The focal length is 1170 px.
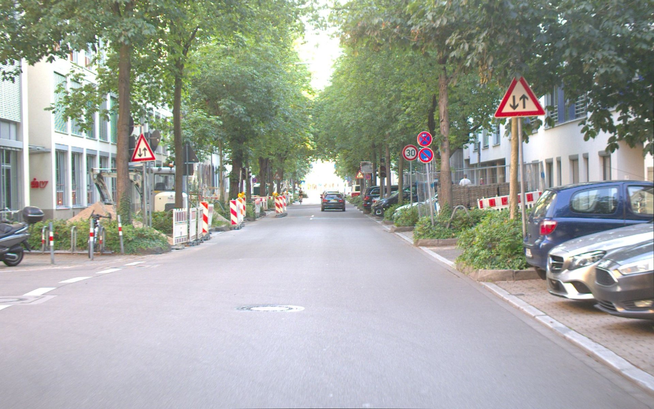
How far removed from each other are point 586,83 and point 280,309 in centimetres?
988

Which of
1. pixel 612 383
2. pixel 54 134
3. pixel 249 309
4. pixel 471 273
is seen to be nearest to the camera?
pixel 612 383

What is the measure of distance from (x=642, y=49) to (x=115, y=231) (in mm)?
14379

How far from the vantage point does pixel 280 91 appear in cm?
5474

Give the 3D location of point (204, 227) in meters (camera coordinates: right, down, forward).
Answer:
(-3.67, 0.84, 35.67)

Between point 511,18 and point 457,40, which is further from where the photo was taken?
point 457,40

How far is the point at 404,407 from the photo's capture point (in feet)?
26.5

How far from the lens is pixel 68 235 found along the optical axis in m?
29.6

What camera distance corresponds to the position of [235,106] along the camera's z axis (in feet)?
176

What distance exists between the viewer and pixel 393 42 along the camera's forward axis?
21.1 m

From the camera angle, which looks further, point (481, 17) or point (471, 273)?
point (471, 273)

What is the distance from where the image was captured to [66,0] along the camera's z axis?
25682mm

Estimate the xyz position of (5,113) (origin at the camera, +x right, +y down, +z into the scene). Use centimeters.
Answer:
(-1089, -295, 3981)

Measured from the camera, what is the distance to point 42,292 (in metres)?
16.9

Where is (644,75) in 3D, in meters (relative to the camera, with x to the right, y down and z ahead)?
(5.87, -2.29, 21.44)

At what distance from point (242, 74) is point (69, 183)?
34.9 feet

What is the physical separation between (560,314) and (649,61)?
7.29m

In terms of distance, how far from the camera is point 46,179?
47428 millimetres

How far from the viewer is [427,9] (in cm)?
1960

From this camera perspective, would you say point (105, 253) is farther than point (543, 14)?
Yes

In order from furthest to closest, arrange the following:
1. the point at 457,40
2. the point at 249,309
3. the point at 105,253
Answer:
the point at 105,253 → the point at 457,40 → the point at 249,309

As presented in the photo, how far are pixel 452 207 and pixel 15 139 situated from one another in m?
15.4

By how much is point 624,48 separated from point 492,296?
471 centimetres
